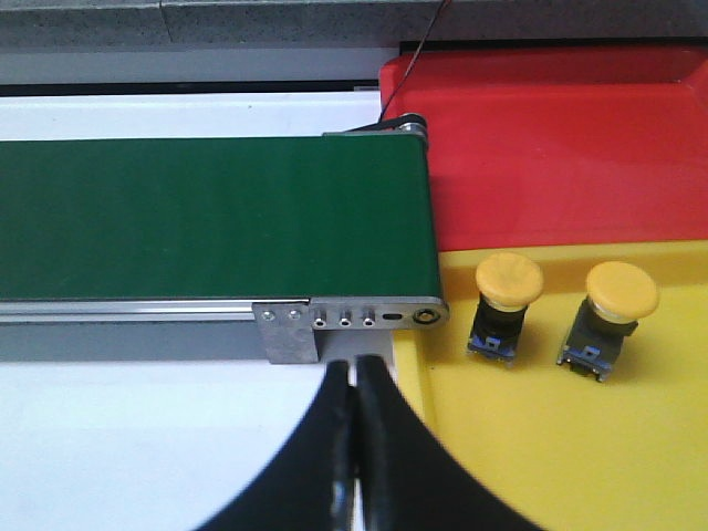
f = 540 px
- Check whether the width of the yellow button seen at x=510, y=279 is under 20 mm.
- no
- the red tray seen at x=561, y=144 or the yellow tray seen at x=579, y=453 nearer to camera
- the yellow tray
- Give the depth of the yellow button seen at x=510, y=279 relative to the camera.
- 309 mm
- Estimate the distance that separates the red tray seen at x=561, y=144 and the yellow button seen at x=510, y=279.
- 244 mm
